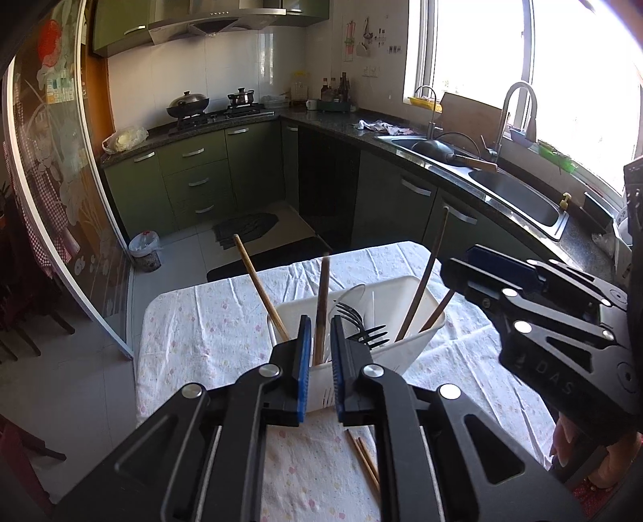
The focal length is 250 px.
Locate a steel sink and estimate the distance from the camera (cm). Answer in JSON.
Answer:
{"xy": [518, 197], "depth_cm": 73.1}

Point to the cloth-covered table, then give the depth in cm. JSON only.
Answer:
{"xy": [209, 325], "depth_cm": 35.8}

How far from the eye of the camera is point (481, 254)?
14.4 centimetres

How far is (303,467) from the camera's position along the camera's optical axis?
0.697 ft

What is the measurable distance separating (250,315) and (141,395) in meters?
0.224

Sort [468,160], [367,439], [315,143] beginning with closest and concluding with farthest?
[367,439], [468,160], [315,143]

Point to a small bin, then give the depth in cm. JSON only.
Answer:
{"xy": [145, 249], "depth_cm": 133.4}

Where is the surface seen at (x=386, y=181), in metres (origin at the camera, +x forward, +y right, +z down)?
(0.880, 0.256, -0.309)

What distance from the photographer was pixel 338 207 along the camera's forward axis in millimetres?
1277

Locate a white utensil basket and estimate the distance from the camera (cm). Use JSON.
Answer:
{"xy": [406, 345], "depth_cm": 18.2}

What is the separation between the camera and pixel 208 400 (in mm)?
63

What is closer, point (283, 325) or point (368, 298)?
point (283, 325)

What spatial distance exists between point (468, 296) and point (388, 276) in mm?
338

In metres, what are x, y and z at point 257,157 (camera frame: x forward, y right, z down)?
(1.612, -0.441, -0.755)

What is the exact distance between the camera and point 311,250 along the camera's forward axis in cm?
161.7

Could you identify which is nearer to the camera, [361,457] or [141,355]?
[361,457]

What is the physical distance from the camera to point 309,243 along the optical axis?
1663 millimetres

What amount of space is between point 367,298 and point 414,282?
51 mm

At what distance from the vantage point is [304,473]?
0.676ft

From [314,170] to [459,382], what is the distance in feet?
4.256

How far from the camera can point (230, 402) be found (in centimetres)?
6.1
